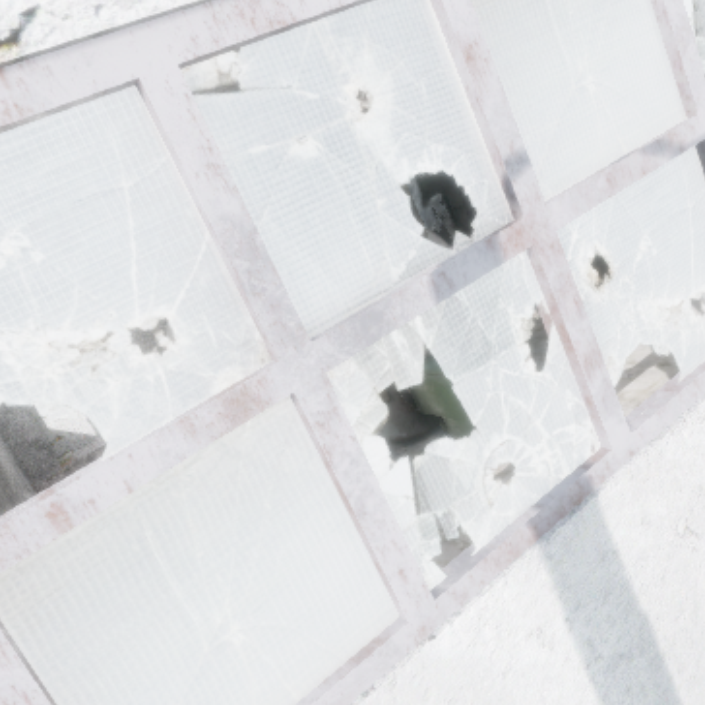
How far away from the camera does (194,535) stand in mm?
10824

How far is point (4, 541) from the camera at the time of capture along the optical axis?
1.78m

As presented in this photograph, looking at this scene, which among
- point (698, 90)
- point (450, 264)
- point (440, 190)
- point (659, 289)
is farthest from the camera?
point (440, 190)

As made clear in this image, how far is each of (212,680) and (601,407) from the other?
600 cm

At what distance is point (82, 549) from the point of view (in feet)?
21.7

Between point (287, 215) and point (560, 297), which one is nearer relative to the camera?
point (560, 297)

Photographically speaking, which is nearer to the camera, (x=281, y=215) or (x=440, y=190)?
(x=440, y=190)

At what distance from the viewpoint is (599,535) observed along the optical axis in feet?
9.78

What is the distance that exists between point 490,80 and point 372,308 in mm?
1132

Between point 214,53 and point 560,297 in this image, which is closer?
point 214,53

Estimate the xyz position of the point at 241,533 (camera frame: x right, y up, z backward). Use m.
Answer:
(-1.90, -3.01, -10.18)

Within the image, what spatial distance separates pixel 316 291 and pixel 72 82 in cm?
764

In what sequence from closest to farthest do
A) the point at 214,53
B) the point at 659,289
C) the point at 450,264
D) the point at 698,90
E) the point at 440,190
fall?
1. the point at 214,53
2. the point at 450,264
3. the point at 698,90
4. the point at 659,289
5. the point at 440,190

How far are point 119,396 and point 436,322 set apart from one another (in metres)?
12.4

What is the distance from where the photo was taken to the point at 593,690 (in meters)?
2.98

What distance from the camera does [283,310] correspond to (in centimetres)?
223

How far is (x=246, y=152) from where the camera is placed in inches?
829

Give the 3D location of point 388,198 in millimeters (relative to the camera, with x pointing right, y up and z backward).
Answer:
(1044, 4931, -20030)

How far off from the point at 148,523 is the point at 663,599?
5965 mm

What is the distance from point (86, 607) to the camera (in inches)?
262

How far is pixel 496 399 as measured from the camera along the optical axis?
30.6ft

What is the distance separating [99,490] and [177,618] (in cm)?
626

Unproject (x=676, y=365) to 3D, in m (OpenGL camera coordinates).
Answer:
(4.66, -0.18, -9.47)
